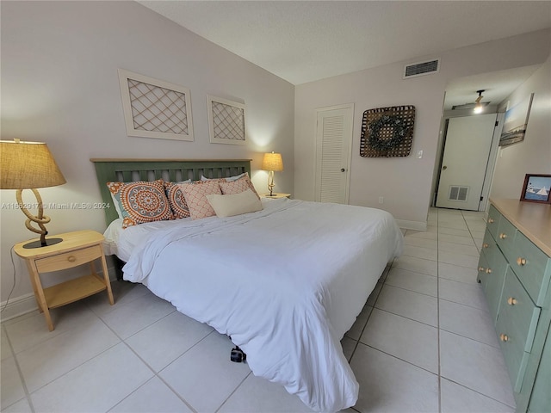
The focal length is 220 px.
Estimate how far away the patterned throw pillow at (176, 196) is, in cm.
220.1
